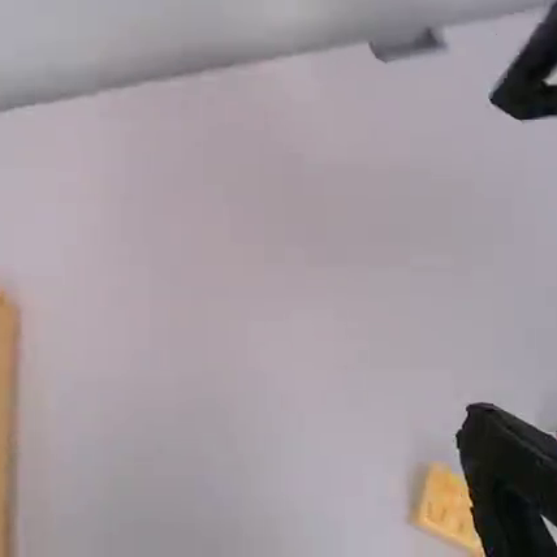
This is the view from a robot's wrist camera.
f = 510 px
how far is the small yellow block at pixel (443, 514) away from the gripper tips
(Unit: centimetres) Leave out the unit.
23.2
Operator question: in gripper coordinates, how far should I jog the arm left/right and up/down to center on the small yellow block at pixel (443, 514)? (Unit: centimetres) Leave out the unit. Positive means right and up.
[12.0, -16.8]
